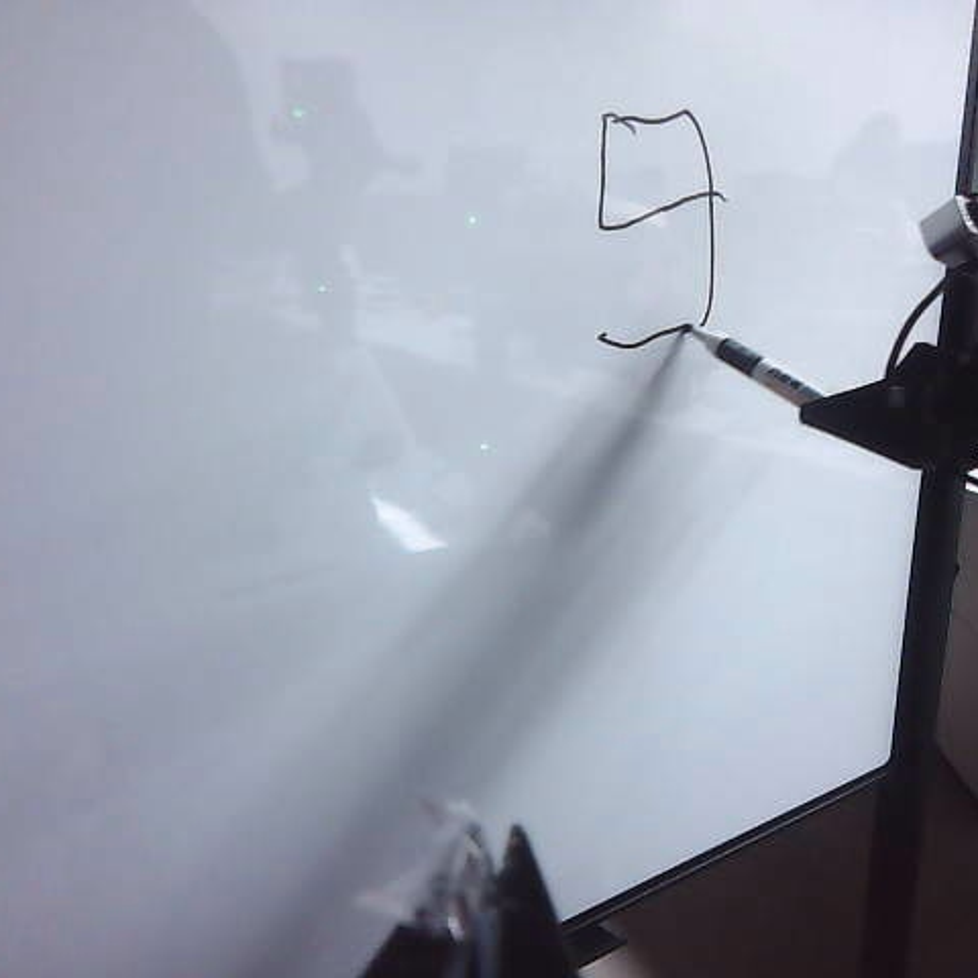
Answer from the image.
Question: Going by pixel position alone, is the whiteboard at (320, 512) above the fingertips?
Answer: yes

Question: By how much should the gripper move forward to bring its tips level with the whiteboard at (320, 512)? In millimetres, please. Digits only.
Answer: 323

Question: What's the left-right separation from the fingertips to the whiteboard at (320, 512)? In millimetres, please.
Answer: left by 120

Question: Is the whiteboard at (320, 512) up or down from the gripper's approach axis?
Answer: down

